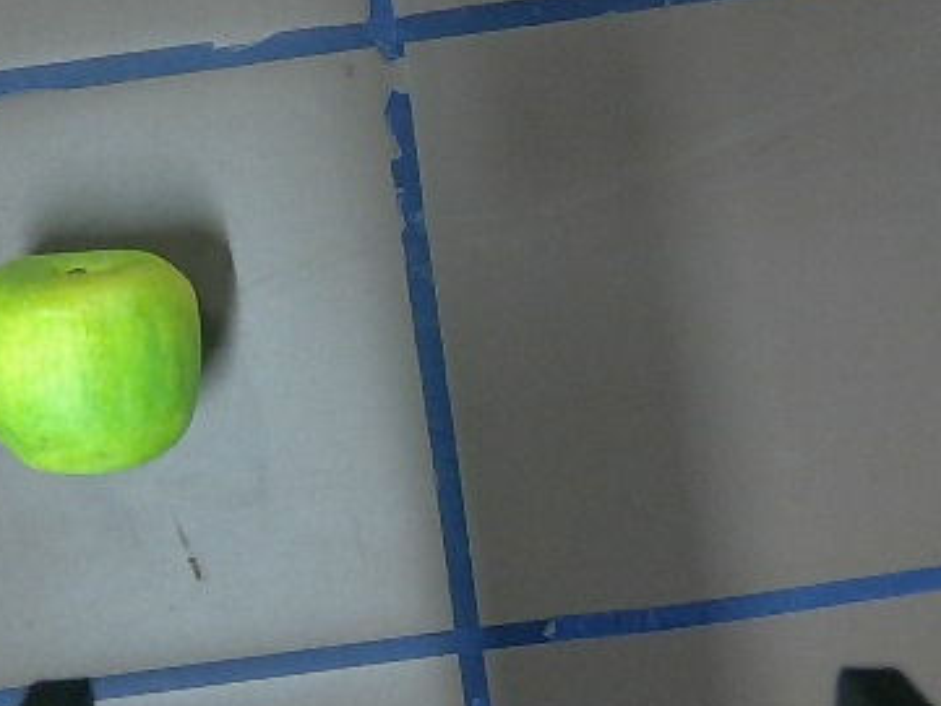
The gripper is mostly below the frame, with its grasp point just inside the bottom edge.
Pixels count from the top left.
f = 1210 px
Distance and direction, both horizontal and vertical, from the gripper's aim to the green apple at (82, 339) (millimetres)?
Left by 103mm and up by 9mm.
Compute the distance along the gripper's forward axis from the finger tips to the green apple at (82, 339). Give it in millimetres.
221mm.
